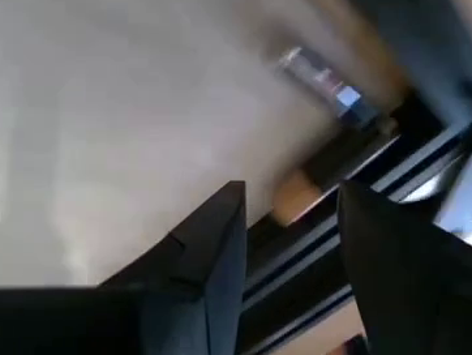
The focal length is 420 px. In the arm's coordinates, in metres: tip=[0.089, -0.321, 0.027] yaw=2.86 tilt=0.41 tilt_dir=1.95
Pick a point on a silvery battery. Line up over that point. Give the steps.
Silvery battery: at (317, 77)
Where the gripper would land: (260, 129)
Gap right in the image ≈ 0.017 m
Gap up in the image ≈ 0.018 m
Image right, in the arm's axes = (cos(yaw), sin(yaw)) = (cos(2.86), sin(2.86)) = (-0.961, 0.278)
Image up, in the arm's axes = (-sin(yaw), cos(yaw)) = (-0.278, -0.961)
Move = gap right * image right + gap up * image up = 0.017 * (-0.961, 0.278) + 0.018 * (-0.278, -0.961) = (-0.021, -0.013) m
Goal = tip + move = (0.089, -0.321) + (-0.021, -0.013) = (0.068, -0.334) m
Distance to move = sqrt((-0.021)^2 + (-0.013)^2) = 0.025 m
Already lined up (within 0.02 m)? 0.025 >= 0.02, so no
